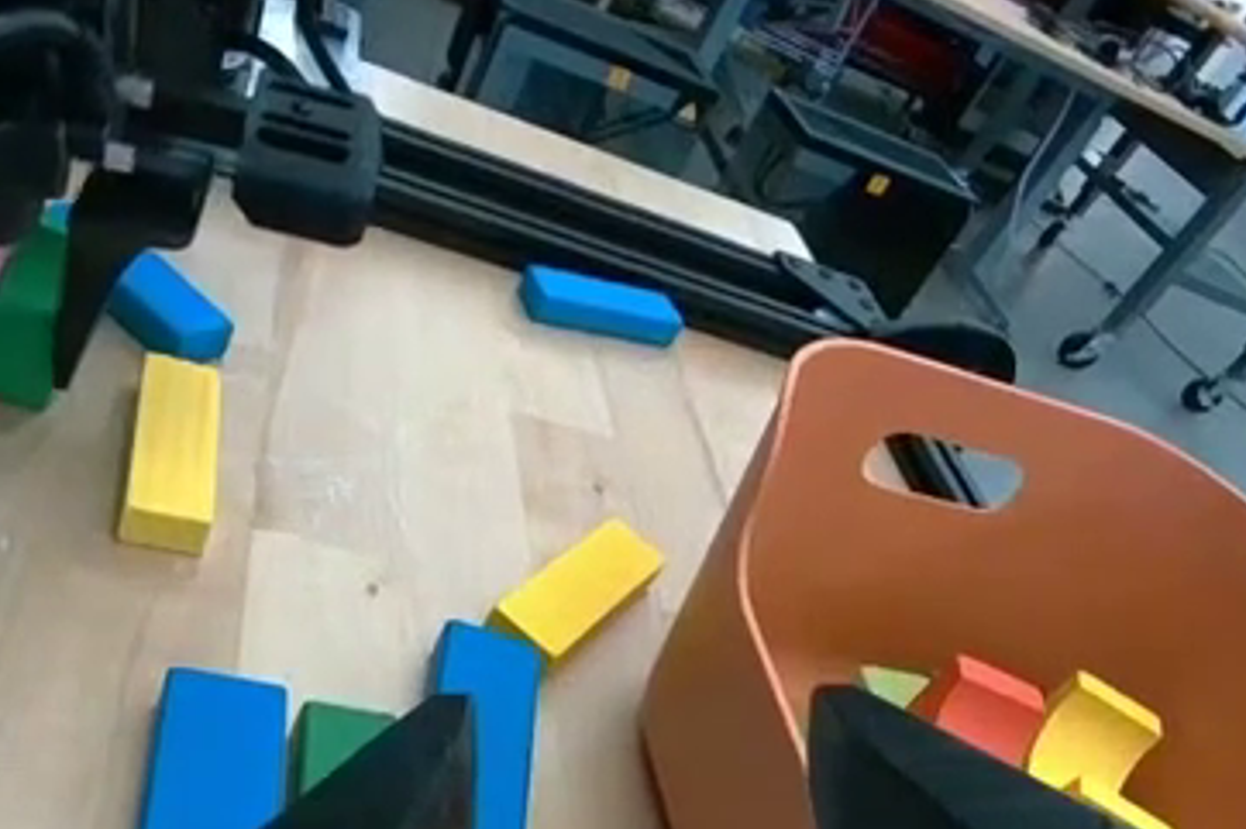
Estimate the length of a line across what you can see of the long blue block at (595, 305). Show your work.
True span ≈ 7.8 cm
Opposite edges: (521, 290), (683, 323)
Span in the image = √((683 − 521)² + (323 − 290)²) = 165 px
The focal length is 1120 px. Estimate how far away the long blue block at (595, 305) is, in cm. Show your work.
Depth = focal length × true span ÷ span in the image = 1120 × 7.8 ÷ 165 = 52.9 cm
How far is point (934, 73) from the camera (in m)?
3.660
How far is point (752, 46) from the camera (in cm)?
341.4
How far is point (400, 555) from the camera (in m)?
0.354
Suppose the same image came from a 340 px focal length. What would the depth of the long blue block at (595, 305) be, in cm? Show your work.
Depth = focal length × true span ÷ span in the image = 340 × 7.8 ÷ 165 = 16.1 cm
